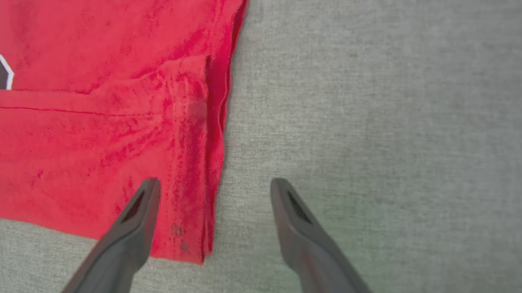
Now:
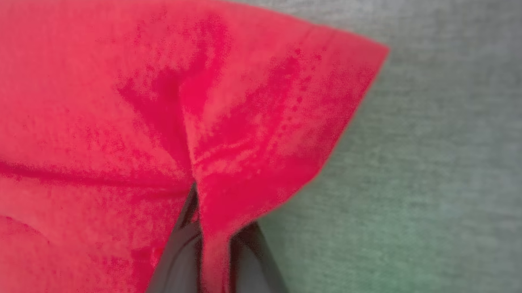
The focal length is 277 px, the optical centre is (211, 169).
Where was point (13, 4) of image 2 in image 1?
[2, 126]
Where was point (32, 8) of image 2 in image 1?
[15, 130]
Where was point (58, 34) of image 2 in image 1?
[30, 147]
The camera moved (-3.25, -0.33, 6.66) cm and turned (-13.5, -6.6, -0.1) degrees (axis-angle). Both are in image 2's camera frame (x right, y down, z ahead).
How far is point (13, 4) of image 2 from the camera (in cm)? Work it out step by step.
Same point in image 1: (2, 126)
Lens distortion: too large to triangulate
Estimated depth ≈ 10.4 cm
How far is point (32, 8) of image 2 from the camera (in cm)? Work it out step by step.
Same point in image 1: (15, 130)
Lens distortion: too large to triangulate
Estimated depth ≈ 10.1 cm
